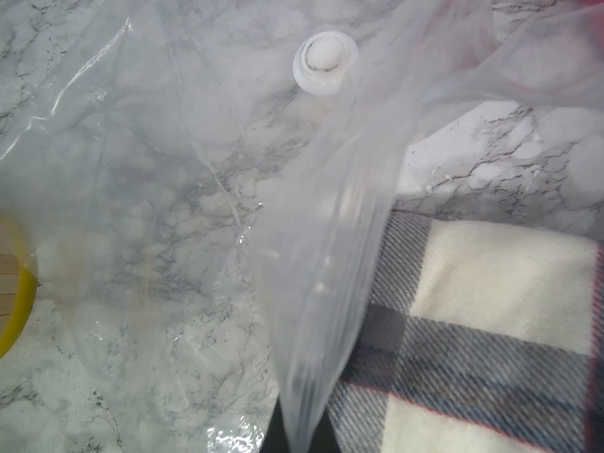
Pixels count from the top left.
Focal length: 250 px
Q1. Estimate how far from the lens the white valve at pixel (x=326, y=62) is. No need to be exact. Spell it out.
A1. Twenty-three centimetres.

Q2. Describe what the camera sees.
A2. A clear plastic bag is spread across a white surface with grey marble veining, and part of it is bunched up at the gripper. A plaid cloth in cream, grey and dark blue with thin red lines lies at the lower right. A yellow-rimmed object shows at the left edge.

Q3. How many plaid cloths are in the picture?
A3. There is one plaid cloth.

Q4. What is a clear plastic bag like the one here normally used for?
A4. It is normally used for holding, storing or protecting things.

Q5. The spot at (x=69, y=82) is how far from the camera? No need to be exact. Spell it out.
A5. Twenty-eight centimetres.

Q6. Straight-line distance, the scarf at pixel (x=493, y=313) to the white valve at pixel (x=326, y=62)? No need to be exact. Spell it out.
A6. Twenty-two centimetres.

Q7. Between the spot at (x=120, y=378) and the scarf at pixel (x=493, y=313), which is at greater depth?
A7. The spot at (x=120, y=378).

